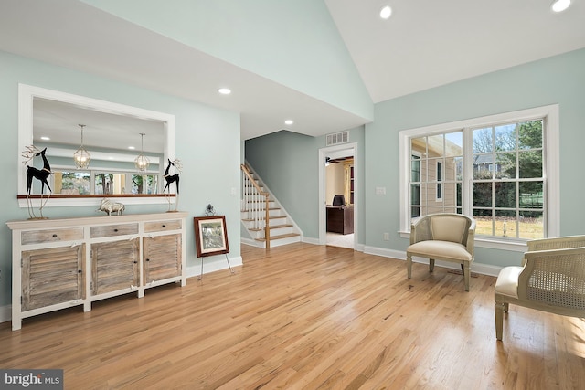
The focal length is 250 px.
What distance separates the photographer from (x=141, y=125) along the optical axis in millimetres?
4098

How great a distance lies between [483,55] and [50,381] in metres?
5.35

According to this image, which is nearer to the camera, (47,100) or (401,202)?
(47,100)

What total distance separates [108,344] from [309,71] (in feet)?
11.6

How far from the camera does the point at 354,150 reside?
5.16 metres

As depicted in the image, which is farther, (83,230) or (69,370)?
(83,230)

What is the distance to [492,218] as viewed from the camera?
364 centimetres

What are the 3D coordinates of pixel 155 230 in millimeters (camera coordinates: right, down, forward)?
(-1591, 415, 2965)

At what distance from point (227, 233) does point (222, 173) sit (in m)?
0.94

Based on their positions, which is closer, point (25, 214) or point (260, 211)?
point (25, 214)

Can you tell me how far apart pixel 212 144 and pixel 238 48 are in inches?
62.4

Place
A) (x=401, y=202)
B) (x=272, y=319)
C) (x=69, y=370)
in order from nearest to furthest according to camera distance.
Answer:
(x=69, y=370) → (x=272, y=319) → (x=401, y=202)

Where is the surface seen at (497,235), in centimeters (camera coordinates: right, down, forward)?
(289, 57, 359)

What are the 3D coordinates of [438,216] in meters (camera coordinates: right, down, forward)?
(2.11, 0.30, 3.68)

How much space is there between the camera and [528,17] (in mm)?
2881

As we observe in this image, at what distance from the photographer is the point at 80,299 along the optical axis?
2.48 m

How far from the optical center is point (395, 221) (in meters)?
4.51

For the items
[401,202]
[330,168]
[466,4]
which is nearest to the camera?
[466,4]

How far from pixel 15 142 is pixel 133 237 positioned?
4.48 ft

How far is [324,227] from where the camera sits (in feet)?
19.0

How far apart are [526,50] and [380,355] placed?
396cm

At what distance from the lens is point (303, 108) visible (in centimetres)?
383

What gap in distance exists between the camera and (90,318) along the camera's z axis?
2.40 m
